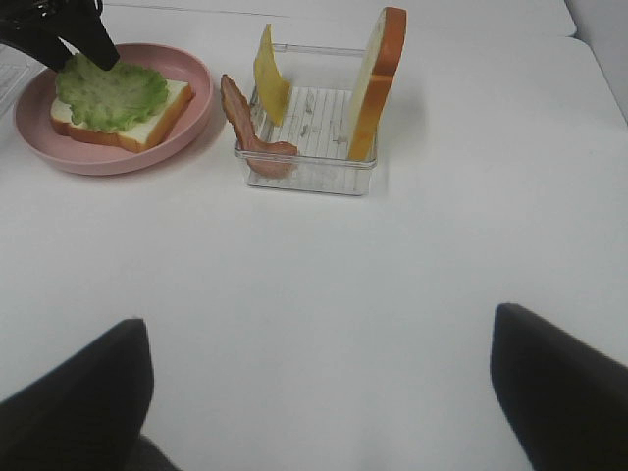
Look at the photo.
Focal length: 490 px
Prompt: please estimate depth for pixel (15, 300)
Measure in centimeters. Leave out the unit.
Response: 40

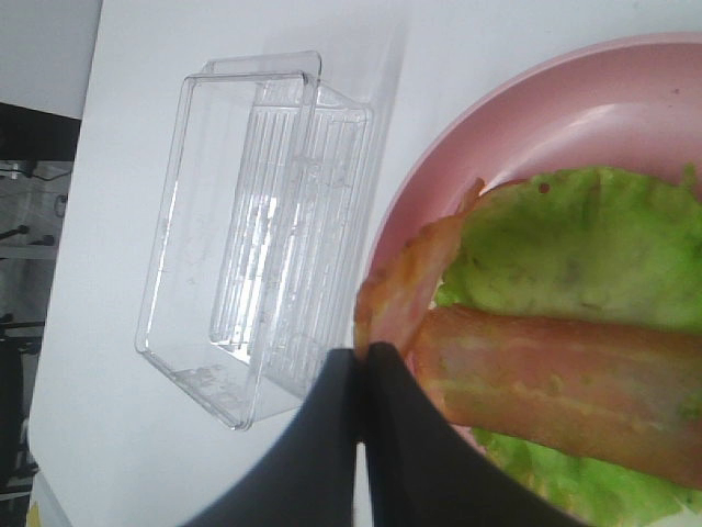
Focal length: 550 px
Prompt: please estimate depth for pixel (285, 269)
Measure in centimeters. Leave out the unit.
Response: 34

